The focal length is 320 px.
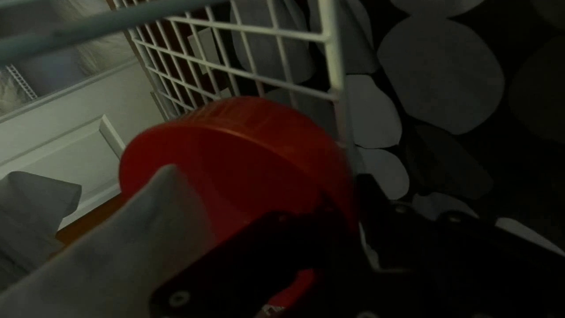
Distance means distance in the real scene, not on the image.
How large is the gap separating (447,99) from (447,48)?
1.61 inches

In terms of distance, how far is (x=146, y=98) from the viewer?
1246 mm

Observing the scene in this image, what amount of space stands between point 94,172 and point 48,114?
0.249m

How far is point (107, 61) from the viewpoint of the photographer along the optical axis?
4.476 ft

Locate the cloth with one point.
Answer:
(128, 247)

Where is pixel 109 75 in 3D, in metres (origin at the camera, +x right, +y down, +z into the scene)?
(-0.638, -0.309, 1.181)

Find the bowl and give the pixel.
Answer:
(246, 172)

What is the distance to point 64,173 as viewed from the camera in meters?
1.162

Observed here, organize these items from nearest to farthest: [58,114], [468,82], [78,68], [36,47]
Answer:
[36,47] → [468,82] → [58,114] → [78,68]

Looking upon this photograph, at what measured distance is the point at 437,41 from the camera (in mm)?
244

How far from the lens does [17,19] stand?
134.5 centimetres

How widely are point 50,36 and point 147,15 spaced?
0.080 ft

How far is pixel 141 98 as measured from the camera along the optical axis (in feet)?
4.066

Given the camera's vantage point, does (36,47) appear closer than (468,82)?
Yes

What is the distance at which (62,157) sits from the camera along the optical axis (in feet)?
3.759

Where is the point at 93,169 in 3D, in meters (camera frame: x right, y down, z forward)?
(-0.711, 0.035, 1.210)

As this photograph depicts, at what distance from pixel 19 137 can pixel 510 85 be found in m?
1.329

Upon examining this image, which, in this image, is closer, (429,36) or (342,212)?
(342,212)

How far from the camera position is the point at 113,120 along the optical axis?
1.204m
